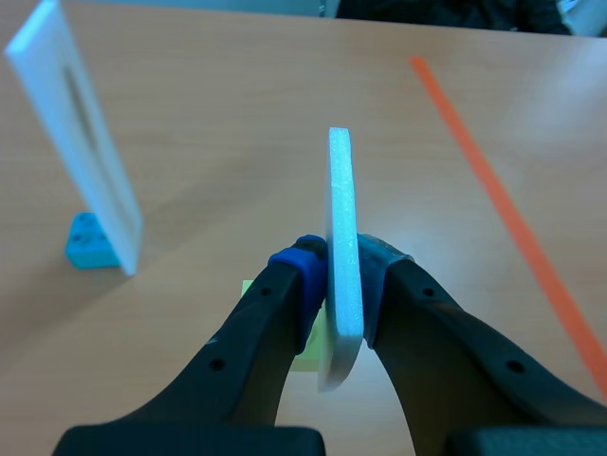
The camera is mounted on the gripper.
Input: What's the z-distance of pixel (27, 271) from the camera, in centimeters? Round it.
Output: 23cm.
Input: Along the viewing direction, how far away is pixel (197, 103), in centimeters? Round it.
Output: 35cm.
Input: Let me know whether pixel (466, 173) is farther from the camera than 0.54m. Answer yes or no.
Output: No.
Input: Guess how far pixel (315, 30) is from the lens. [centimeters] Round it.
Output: 45cm.
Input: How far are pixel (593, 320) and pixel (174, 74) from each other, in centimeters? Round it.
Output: 41cm.
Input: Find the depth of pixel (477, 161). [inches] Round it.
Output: 14in.
